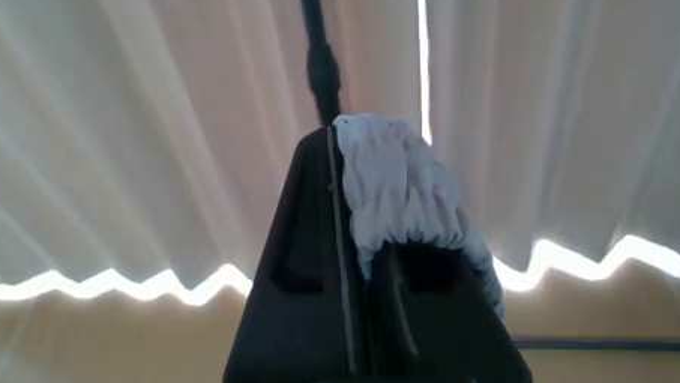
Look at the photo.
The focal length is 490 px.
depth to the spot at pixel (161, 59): 73.2 centimetres
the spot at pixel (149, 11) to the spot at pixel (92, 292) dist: 96.4 centimetres
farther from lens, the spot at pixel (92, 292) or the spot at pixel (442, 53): the spot at pixel (92, 292)
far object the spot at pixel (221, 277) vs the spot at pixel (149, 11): the spot at pixel (221, 277)
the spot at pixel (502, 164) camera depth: 87.2 centimetres
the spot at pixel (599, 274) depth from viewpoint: 116.3 centimetres
